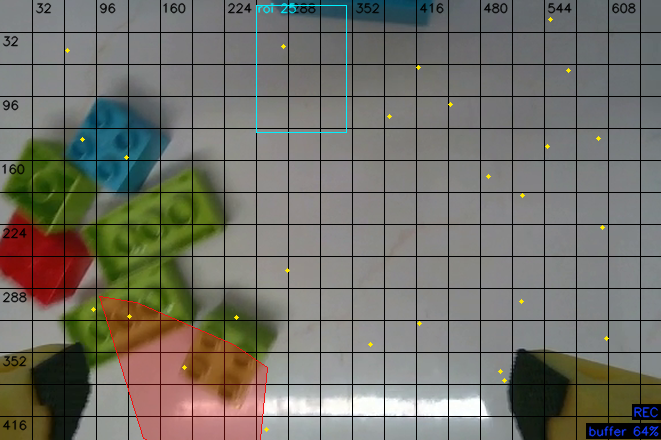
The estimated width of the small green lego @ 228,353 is 3.0 centimetres.
